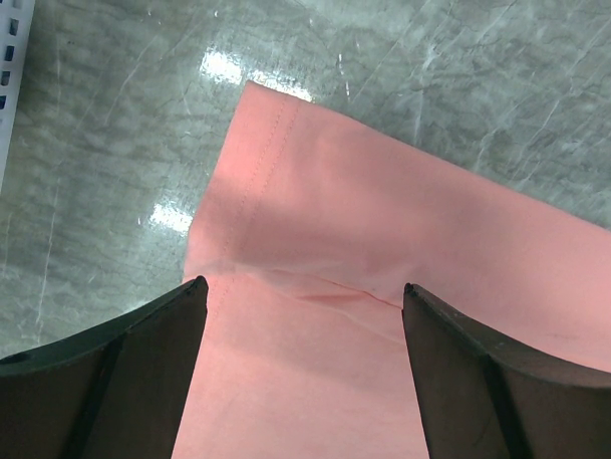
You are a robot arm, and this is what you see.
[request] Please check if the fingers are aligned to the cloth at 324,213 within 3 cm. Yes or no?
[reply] Yes.
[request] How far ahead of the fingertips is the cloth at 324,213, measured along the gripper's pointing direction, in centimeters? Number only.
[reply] 5.8
